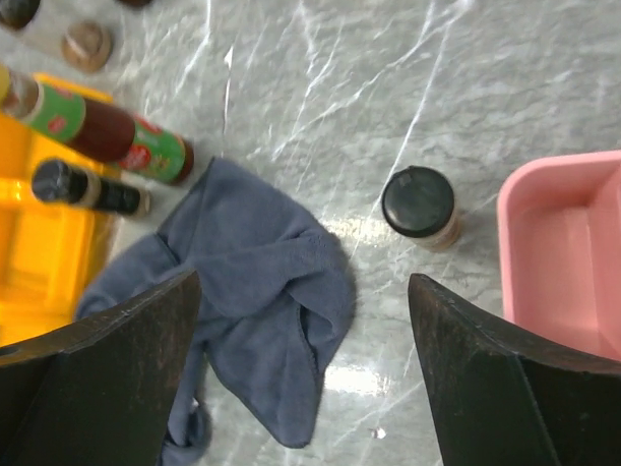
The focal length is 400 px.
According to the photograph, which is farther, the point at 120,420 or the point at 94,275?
the point at 94,275

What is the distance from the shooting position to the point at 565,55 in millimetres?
298

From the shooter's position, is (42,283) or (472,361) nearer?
(472,361)

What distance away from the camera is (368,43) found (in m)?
0.360

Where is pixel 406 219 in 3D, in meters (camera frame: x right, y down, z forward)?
(0.054, -0.008, 0.224)

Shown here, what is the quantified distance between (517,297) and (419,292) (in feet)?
0.585

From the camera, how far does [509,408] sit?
0.069m

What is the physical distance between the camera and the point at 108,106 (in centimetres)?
32.6

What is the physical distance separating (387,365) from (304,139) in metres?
0.212

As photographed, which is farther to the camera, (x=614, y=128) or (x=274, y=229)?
(x=274, y=229)

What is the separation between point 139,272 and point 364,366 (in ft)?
0.782

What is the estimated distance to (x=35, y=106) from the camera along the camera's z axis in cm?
27.6

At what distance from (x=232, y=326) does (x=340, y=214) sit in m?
0.142

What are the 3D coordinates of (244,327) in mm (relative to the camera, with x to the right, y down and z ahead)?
(-59, 84, 360)

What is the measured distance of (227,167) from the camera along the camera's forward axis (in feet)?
1.277

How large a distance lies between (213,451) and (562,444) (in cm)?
37.9

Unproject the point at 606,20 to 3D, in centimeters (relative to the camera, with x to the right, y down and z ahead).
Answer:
(21.9, -15.7, 29.1)

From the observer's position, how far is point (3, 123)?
500mm

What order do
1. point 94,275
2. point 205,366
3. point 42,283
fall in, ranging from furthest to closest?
point 42,283 → point 94,275 → point 205,366

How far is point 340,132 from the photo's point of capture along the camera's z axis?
360 millimetres

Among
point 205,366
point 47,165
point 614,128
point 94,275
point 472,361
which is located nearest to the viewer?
point 472,361

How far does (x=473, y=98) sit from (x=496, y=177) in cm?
6.9

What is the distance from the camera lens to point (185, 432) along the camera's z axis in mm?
370
